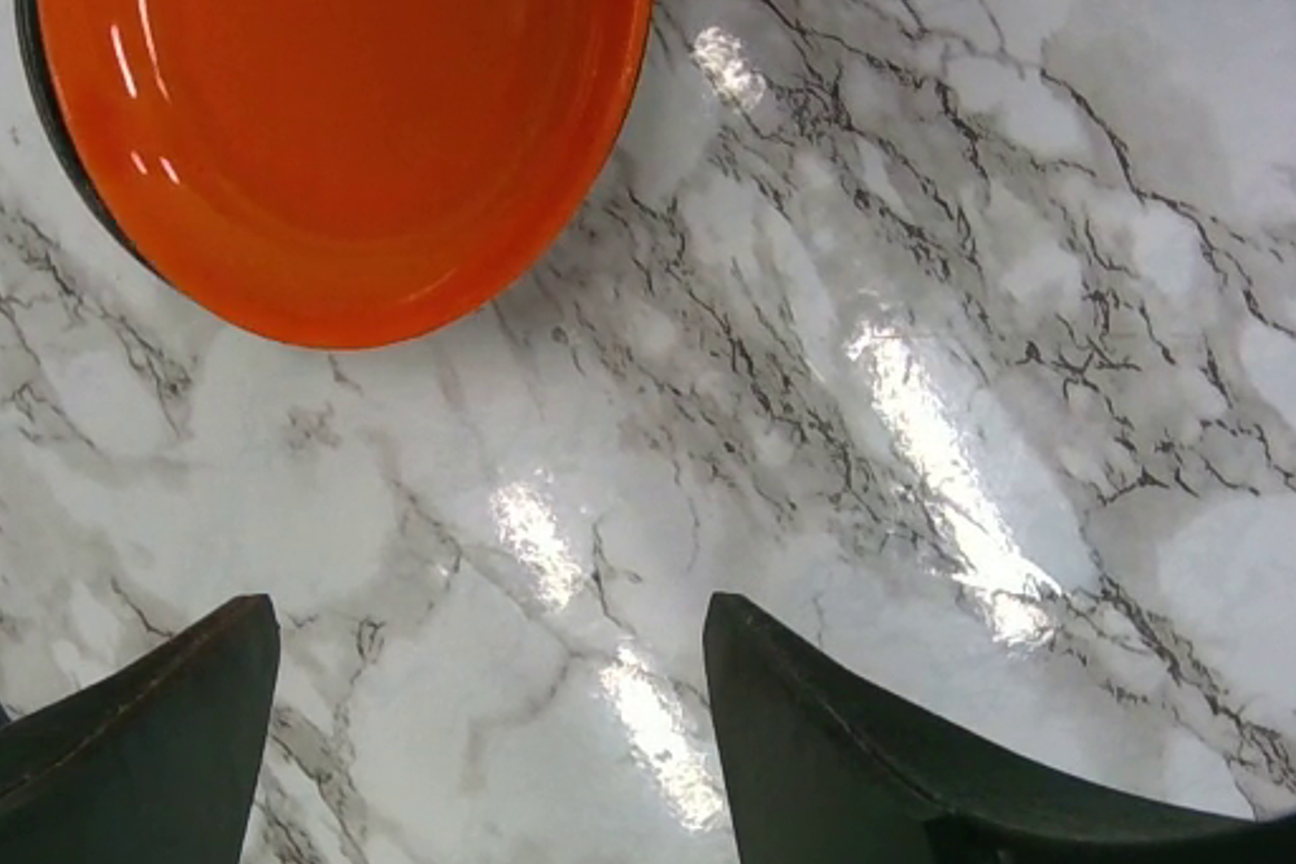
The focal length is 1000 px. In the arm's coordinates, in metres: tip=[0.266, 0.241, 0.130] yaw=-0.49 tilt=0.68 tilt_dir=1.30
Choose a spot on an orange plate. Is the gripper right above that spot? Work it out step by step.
Orange plate: at (344, 92)
Going straight down, the gripper lands at: (578, 470)
Gap right in the image ≈ -0.050 m
Gap up in the image ≈ 0.091 m
Image right, in the arm's axes = (cos(yaw), sin(yaw)) = (cos(-0.49), sin(-0.49)) = (0.882, -0.471)
Image up, in the arm's axes = (-sin(yaw), cos(yaw)) = (0.471, 0.882)
Move = gap right · image right + gap up · image up = -0.050 · (0.882, -0.471) + 0.091 · (0.471, 0.882) = (-0.001, 0.104) m
Target = tip + move = (0.266, 0.241) + (-0.001, 0.104) = (0.265, 0.345) m
Length of the move = √((-0.001)² + 0.104²) = 0.104 m
Lined up (within 0.02 m)? 0.104 ≥ 0.02, so no
